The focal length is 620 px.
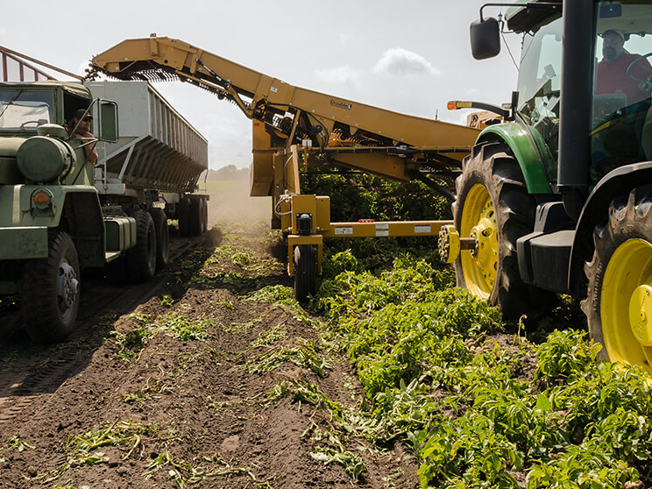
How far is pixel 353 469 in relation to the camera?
10.5 ft

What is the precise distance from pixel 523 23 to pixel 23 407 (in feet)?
16.7

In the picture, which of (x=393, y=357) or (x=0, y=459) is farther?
(x=393, y=357)

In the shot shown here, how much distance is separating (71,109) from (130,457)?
18.5ft

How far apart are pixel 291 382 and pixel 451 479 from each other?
5.50 feet

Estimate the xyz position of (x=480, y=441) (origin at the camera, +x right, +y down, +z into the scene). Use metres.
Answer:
(0.73, 0.93, 2.98)

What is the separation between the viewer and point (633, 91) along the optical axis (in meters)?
4.39

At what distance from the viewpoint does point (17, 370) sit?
5061 millimetres

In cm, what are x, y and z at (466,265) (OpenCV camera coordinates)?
(144, 22, 640)

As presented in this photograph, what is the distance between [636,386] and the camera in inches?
124

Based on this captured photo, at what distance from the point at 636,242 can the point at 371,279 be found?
3757mm

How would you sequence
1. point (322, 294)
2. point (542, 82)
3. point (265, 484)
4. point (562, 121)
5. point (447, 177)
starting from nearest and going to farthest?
1. point (265, 484)
2. point (562, 121)
3. point (542, 82)
4. point (322, 294)
5. point (447, 177)

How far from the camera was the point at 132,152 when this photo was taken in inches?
380

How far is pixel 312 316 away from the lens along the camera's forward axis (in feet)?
21.7

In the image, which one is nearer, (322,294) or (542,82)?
(542,82)

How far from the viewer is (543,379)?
3.89m

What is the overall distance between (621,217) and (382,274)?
398 centimetres

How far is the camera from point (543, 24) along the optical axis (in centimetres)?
522

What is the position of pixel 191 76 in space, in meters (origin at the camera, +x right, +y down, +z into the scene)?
(-2.48, -3.09, 11.27)

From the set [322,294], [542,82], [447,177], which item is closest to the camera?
[542,82]

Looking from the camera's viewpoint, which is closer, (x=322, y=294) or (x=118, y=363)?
(x=118, y=363)

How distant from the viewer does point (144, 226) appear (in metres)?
9.20

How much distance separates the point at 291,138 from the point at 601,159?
6.77 m
